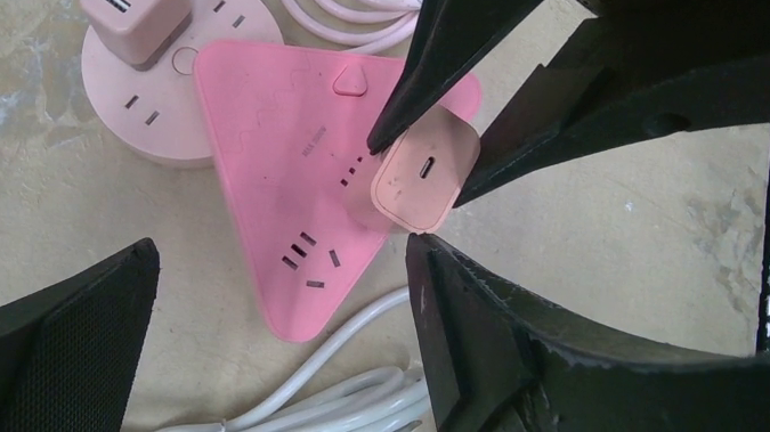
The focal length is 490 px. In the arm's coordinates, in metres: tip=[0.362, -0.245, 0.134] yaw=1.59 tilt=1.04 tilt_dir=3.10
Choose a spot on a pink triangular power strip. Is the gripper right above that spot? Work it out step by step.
Pink triangular power strip: pixel (289, 115)
Where the gripper would land: (281, 247)
Error right in the picture ~ 0.002 m
Error up in the picture ~ 0.056 m
Picture right, in the arm's axes = (cos(yaw), sin(yaw)) = (cos(1.59), sin(1.59)) = (-0.019, 1.000)
Picture up, in the arm's axes = (-sin(yaw), cos(yaw)) = (-1.000, -0.019)
Move = error right * picture right + error up * picture up = 0.002 * (-0.019, 1.000) + 0.056 * (-1.000, -0.019) = (-0.056, 0.001) m
New position = tip + move = (0.362, -0.245) + (-0.056, 0.001) = (0.306, -0.244) m
Distance to move = sqrt((-0.056)**2 + 0.001**2) = 0.056 m
Lined up (within 0.02 m)? 0.056 >= 0.02, so no
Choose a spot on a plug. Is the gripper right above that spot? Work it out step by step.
Plug: pixel (135, 1)
Where the gripper would land: (281, 247)
Error right in the picture ~ -0.061 m
Error up in the picture ~ 0.097 m
Picture right, in the arm's axes = (cos(yaw), sin(yaw)) = (cos(1.59), sin(1.59)) = (-0.019, 1.000)
Picture up, in the arm's axes = (-sin(yaw), cos(yaw)) = (-1.000, -0.019)
Move = error right * picture right + error up * picture up = -0.061 * (-0.019, 1.000) + 0.097 * (-1.000, -0.019) = (-0.096, -0.063) m
New position = tip + move = (0.362, -0.245) + (-0.096, -0.063) = (0.266, -0.308) m
Distance to move = sqrt((-0.096)**2 + (-0.063)**2) = 0.115 m
Lined up (within 0.02 m)? 0.115 >= 0.02, so no
